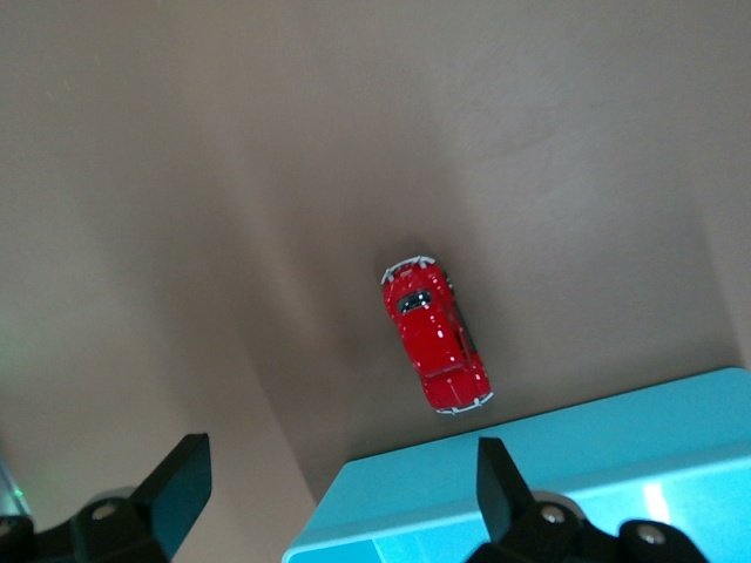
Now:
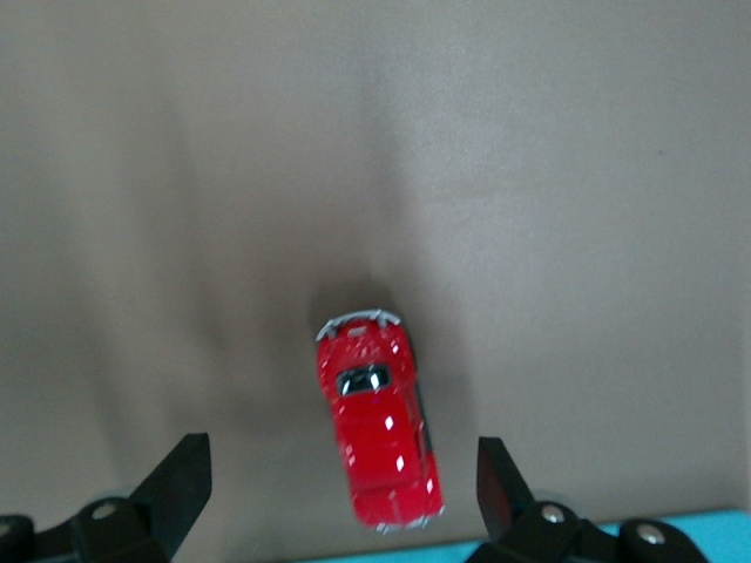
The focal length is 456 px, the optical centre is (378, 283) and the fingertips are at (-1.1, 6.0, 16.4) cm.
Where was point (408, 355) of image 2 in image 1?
[443, 283]
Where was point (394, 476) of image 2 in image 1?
[447, 367]
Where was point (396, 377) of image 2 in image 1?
[436, 299]
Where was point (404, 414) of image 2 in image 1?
[446, 323]
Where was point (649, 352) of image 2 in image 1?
[632, 255]
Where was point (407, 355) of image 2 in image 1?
[443, 283]
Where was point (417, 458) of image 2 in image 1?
[460, 351]
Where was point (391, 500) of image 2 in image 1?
[449, 384]
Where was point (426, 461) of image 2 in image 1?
[471, 356]
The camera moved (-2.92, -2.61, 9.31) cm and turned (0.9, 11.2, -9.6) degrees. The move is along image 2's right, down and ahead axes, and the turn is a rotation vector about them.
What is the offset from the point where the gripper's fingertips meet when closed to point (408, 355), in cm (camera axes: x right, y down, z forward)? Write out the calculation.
Match in image 1: (443, 283)
Lens distortion: small
With the camera's turn undone = (443, 283) rotated by (-0.9, -11.2, 9.6) degrees = (352, 293)
Parallax in y = 293 - 355 = -62 px
Pixels from centre = 293 - 283 = 10 px
Depth = (focal length * move down - pixels from centre * move ahead) / parallax = (456 * (-2.61) - 10 * 9.31) / (-62) = (-1190.16 - 93.1) / (-62) = -1283.26 / (-62) = 20.7 cm
Right of the camera = (x - centre x) * depth / focal length = (408 - 378) * 20.7 / 456 = 1.4 cm
Down from the camera = (y - centre y) * depth / focal length = (355 - 283) * 20.7 / 456 = 3.3 cm
Offset = (right, down, depth) - fingertips = (1.4, 3.3, 20.7) - (-1.1, 6.0, 16.4) = (2.5, -2.7, 4.3) cm
Between the fingers? no
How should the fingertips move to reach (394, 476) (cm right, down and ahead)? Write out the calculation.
Match in image 1: (447, 367)
Lens distortion: small
With the camera's turn undone = (447, 367) rotated by (-0.9, -11.2, 9.6) degrees = (342, 377)
Parallax in y = 377 - 476 = -99 px
Pixels from centre = 377 - 283 = 94 px
Depth = (focal length * move down - pixels from centre * move ahead) / parallax = (456 * (-2.61) - 94 * 9.31) / (-99) = (-1190.16 - 875.14) / (-99) = -2065.3 / (-99) = 20.9 cm
Right of the camera = (x - centre x) * depth / focal length = (394 - 378) * 20.9 / 456 = 0.7 cm
Down from the camera = (y - centre y) * depth / focal length = (476 - 283) * 20.9 / 456 = 8.8 cm
Offset = (right, down, depth) - fingertips = (0.7, 8.8, 20.9) - (-1.1, 6.0, 16.4) = (1.8, 2.8, 4.5) cm
Between the fingers? no
